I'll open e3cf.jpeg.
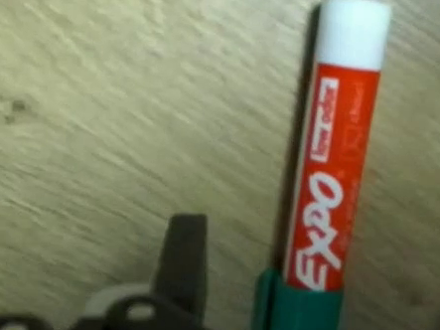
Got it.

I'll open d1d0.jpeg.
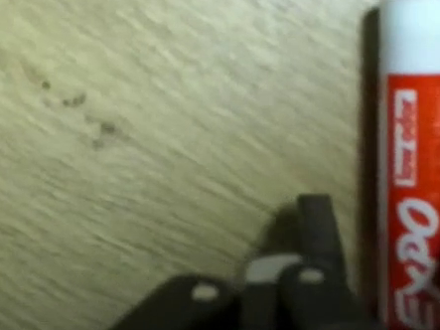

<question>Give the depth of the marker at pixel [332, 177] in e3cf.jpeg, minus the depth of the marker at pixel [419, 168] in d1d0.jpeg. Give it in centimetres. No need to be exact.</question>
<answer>3 cm</answer>
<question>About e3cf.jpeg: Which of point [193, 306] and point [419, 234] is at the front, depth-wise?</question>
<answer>point [193, 306]</answer>
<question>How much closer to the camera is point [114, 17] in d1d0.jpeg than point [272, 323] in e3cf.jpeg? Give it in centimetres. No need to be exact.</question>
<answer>3 cm</answer>
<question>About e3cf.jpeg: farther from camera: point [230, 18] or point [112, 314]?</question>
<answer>point [230, 18]</answer>
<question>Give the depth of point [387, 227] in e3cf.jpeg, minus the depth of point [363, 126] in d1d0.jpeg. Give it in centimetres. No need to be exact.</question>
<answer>3 cm</answer>
